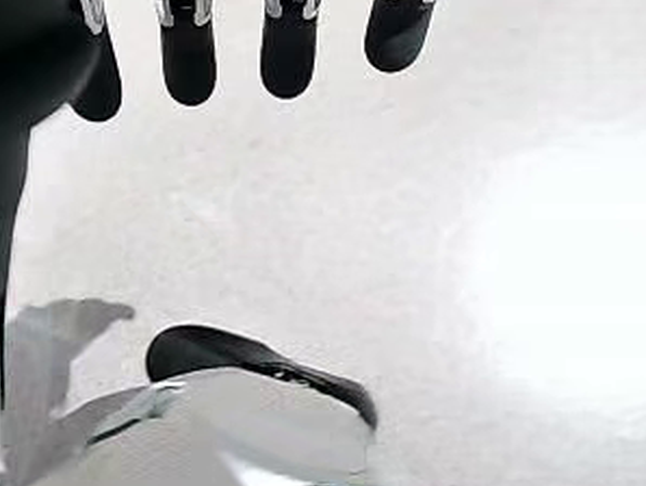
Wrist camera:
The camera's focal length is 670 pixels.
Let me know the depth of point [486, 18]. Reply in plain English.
The distance between the lens and point [486, 18] is 601 mm.
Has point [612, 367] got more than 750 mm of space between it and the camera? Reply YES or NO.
NO
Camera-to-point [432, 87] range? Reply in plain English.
The distance from the camera to point [432, 87] is 596 mm.
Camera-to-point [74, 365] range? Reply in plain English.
The picture puts point [74, 365] at a depth of 580 mm.
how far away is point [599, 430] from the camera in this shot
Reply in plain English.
Point [599, 430] lies at roughly 556 mm from the camera.
